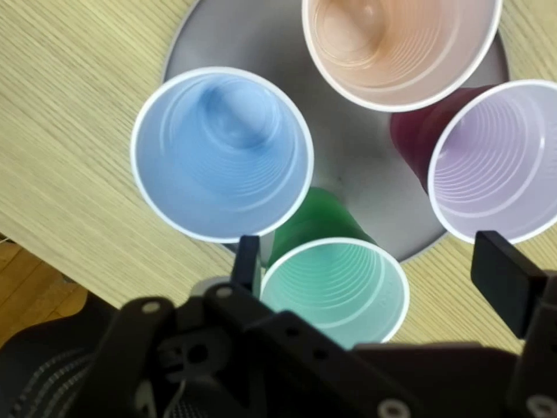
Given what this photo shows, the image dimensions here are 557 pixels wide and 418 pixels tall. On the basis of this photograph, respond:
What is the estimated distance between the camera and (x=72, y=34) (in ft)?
0.991

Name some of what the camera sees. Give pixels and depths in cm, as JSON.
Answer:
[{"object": "orange cup", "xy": [400, 46], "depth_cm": 27.5}, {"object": "purple cup", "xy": [513, 159], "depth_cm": 26.2}, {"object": "blue cup", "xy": [220, 156], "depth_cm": 29.9}, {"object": "green cup", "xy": [313, 223], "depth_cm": 24.9}]

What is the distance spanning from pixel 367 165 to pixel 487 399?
0.876 ft

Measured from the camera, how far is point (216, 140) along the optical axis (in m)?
0.310

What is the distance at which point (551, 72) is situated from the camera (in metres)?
0.321

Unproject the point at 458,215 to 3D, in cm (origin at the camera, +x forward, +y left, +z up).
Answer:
(24.6, -10.5, -0.4)

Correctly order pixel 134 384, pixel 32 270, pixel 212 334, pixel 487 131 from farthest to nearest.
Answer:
pixel 32 270, pixel 487 131, pixel 212 334, pixel 134 384

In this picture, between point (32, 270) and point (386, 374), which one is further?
point (32, 270)

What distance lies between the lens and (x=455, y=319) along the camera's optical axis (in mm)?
409

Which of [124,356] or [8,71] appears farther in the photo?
[8,71]

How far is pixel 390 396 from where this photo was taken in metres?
0.073

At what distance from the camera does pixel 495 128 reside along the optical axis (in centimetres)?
27.5

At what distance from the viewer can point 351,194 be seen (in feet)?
1.136

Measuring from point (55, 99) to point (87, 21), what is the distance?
0.062 m

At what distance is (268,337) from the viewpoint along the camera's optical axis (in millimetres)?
91

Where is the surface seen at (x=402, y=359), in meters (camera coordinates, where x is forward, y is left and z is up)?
(0.093, -0.027, -0.033)

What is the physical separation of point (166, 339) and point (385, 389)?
2.35 inches

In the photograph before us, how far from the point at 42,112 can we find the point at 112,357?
288 mm
